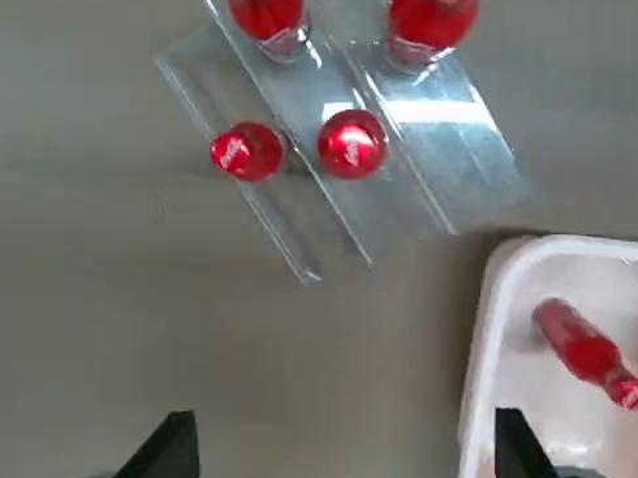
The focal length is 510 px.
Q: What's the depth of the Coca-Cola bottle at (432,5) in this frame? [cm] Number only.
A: 25.7
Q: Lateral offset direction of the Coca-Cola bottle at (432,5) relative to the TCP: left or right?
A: right
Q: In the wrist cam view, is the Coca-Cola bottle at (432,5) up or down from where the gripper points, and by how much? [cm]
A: 16.0 up
